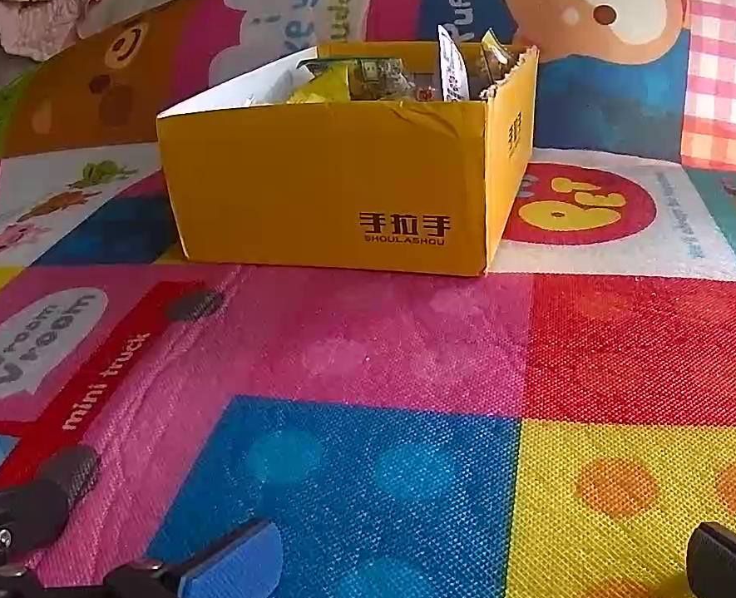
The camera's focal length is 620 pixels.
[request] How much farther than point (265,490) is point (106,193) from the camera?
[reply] 26.7 cm
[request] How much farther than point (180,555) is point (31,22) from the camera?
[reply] 94.7 cm
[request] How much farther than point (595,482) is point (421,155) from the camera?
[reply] 8.6 cm
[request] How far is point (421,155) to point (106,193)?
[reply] 29.7 cm
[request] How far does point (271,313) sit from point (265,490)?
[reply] 10.0 cm
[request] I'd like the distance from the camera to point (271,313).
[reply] 26.3 cm
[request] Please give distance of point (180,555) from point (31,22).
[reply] 135.7 cm
